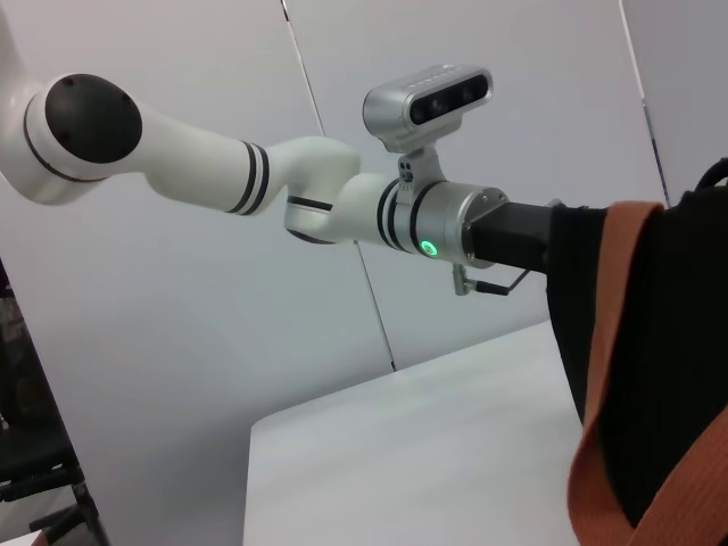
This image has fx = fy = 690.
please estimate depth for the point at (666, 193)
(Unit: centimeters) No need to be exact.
Depth: 92 centimeters.

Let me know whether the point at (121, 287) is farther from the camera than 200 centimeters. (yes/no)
no

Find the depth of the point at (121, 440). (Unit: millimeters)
Somewhere near 849 millimeters.

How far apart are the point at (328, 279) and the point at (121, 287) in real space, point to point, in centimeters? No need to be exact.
Close to 25 centimeters.

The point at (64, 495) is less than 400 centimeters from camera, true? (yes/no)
yes

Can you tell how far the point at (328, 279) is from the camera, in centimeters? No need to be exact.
About 86 centimeters.

